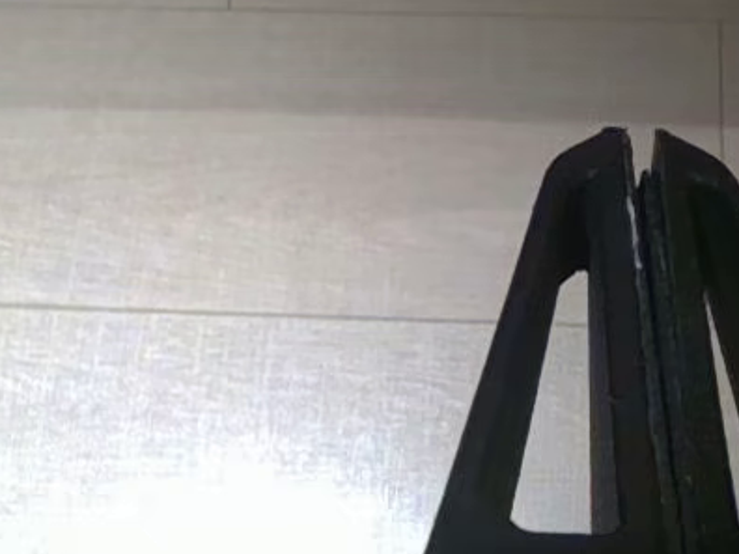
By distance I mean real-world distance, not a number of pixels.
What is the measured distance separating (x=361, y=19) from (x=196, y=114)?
11.6 cm

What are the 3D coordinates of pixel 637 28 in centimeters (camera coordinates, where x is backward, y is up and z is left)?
(-72.9, 15.4, -16.6)

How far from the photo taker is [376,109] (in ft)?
2.428

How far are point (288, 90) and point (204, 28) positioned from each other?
7.0 cm

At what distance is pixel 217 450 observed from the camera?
0.693 metres

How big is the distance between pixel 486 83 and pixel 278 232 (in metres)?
0.154

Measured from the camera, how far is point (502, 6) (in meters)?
0.746

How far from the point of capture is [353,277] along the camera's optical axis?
71.2cm

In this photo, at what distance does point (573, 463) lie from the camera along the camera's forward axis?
651 mm

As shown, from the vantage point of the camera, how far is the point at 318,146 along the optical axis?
0.738 meters

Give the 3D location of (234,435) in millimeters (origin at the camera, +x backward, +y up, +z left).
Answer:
(-695, -87, 72)

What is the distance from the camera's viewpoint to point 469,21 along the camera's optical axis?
0.747 meters

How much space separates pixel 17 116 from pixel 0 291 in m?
0.112

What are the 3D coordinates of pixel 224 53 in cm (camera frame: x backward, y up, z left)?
(-76.5, 14.0, 8.7)

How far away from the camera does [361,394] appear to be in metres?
0.691

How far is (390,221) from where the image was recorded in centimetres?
71.8

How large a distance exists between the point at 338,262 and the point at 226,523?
15.8 cm
